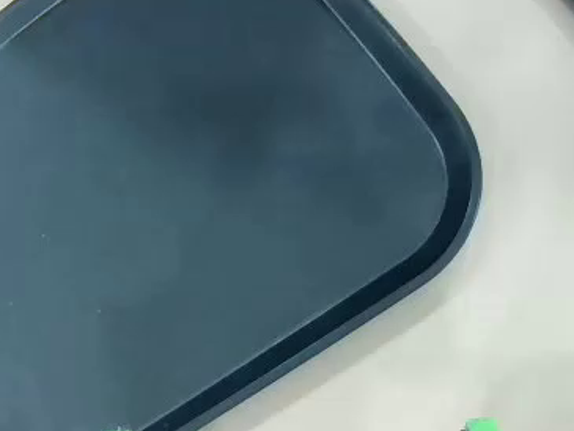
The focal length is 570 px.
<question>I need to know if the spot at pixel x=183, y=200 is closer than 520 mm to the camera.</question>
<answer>yes</answer>
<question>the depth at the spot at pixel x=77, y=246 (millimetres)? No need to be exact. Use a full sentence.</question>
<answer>The depth of the spot at pixel x=77, y=246 is 271 mm.</answer>
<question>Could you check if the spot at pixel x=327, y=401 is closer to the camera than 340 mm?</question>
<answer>yes</answer>
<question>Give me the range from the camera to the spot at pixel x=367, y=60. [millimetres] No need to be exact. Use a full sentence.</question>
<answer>The camera sees the spot at pixel x=367, y=60 at a depth of 275 mm.</answer>
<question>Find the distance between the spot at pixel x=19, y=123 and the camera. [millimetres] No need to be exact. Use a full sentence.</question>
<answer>Along the camera's viewing axis, the spot at pixel x=19, y=123 is 294 mm out.</answer>
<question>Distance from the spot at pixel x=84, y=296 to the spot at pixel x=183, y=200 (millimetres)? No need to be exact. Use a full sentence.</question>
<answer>The segment joining the spot at pixel x=183, y=200 and the spot at pixel x=84, y=296 has a length of 68 mm.</answer>
